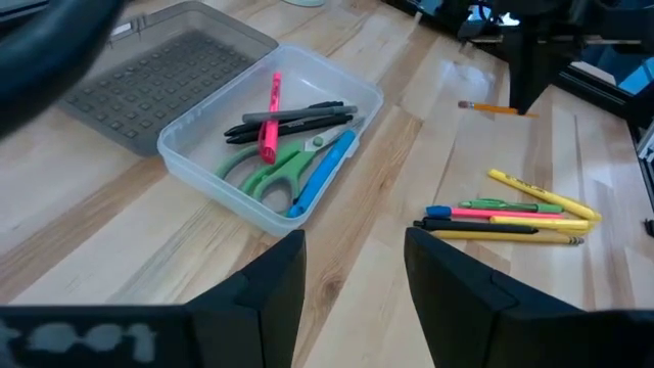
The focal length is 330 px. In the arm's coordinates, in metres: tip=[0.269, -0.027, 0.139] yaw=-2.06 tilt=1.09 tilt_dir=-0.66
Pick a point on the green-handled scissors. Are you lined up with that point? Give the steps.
Green-handled scissors: pixel (298, 152)
Where the gripper would land if it went straight down: (278, 357)
Gap right in the picture ≈ 0.000 m
Gap up in the picture ≈ 0.179 m
Picture right, in the arm's axes = (cos(yaw), sin(yaw)) = (cos(-2.06), sin(-2.06)) = (-0.470, -0.883)
Picture up, in the arm's axes = (-sin(yaw), cos(yaw)) = (0.883, -0.470)
Move = gap right × picture right + gap up × picture up = 0.000 × (-0.470, -0.883) + 0.179 × (0.883, -0.470) = (0.158, -0.084) m
Target = tip + move = (0.269, -0.027) + (0.158, -0.084) = (0.427, -0.111) m
Distance to move = √(0.158² + (-0.084)²) = 0.179 m
Lined up (within 0.02 m)? 0.179 ≥ 0.02, so no
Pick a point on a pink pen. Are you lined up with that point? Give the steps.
Pink pen: pixel (436, 211)
Where the gripper would land if it went straight down: (278, 357)
Gap right in the picture ≈ 0.140 m
Gap up in the picture ≈ 0.137 m
Picture right, in the arm's axes = (cos(yaw), sin(yaw)) = (cos(-2.06), sin(-2.06)) = (-0.470, -0.883)
Picture up, in the arm's axes = (-sin(yaw), cos(yaw)) = (0.883, -0.470)
Move = gap right × picture right + gap up × picture up = 0.140 × (-0.470, -0.883) + 0.137 × (0.883, -0.470) = (0.055, -0.188) m
Target = tip + move = (0.269, -0.027) + (0.055, -0.188) = (0.324, -0.215) m
Distance to move = √(0.055² + (-0.188)²) = 0.196 m
Lined up (within 0.02 m)? 0.196 ≥ 0.02, so no
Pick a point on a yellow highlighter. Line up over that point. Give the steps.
Yellow highlighter: pixel (577, 225)
Where the gripper would land if it went straight down: (278, 357)
Gap right in the picture ≈ 0.315 m
Gap up in the picture ≈ 0.147 m
Picture right, in the arm's axes = (cos(yaw), sin(yaw)) = (cos(-2.06), sin(-2.06)) = (-0.470, -0.883)
Picture up, in the arm's axes = (-sin(yaw), cos(yaw)) = (0.883, -0.470)
Move = gap right × picture right + gap up × picture up = 0.315 × (-0.470, -0.883) + 0.147 × (0.883, -0.470) = (-0.018, -0.347) m
Target = tip + move = (0.269, -0.027) + (-0.018, -0.347) = (0.251, -0.374) m
Distance to move = √((-0.018)² + (-0.347)²) = 0.347 m
Lined up to begin with (within 0.02 m)? 0.347 ≥ 0.02, so no
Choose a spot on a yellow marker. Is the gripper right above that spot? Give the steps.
Yellow marker: pixel (570, 204)
Where the gripper would land if it went straight down: (278, 357)
Gap right in the picture ≈ 0.321 m
Gap up in the picture ≈ 0.176 m
Picture right, in the arm's axes = (cos(yaw), sin(yaw)) = (cos(-2.06), sin(-2.06)) = (-0.470, -0.883)
Picture up, in the arm's axes = (-sin(yaw), cos(yaw)) = (0.883, -0.470)
Move = gap right × picture right + gap up × picture up = 0.321 × (-0.470, -0.883) + 0.176 × (0.883, -0.470) = (0.005, -0.366) m
Target = tip + move = (0.269, -0.027) + (0.005, -0.366) = (0.274, -0.393) m
Distance to move = √(0.005² + (-0.366)²) = 0.366 m
Lined up (within 0.02 m)? 0.366 ≥ 0.02, so no
